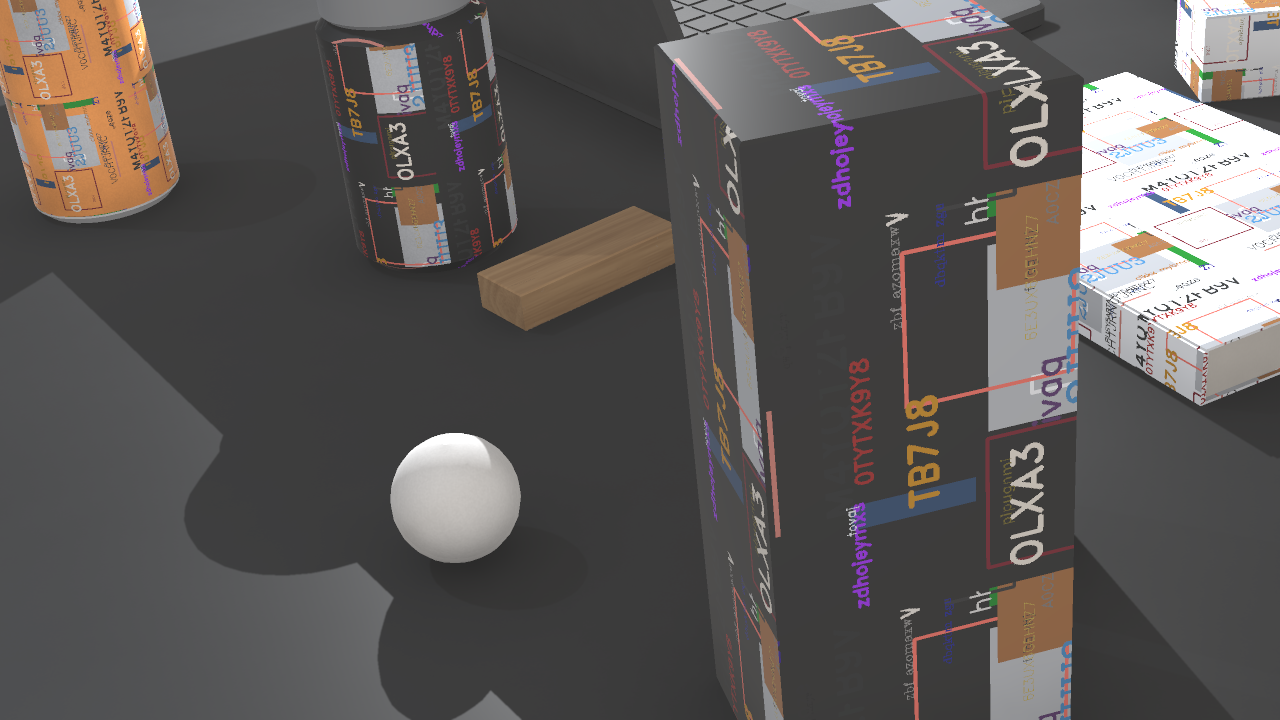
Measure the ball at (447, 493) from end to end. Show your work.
Real span ≈ 3.9 cm
Endpoints: (397, 469), (513, 526)
Span in pixels = √((513 − 397)² + (526 − 469)²) = 129 px
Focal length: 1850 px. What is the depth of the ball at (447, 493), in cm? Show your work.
Distance = focal length × real span ÷ span in pixels = 1850 × 3.9 ÷ 129 = 55.9 cm
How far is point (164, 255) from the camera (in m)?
0.79
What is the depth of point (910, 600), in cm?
43.3
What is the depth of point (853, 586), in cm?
42.6
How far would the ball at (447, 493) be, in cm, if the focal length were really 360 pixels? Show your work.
Distance = focal length × real span ÷ span in pixels = 360 × 3.9 ÷ 129 = 10.9 cm
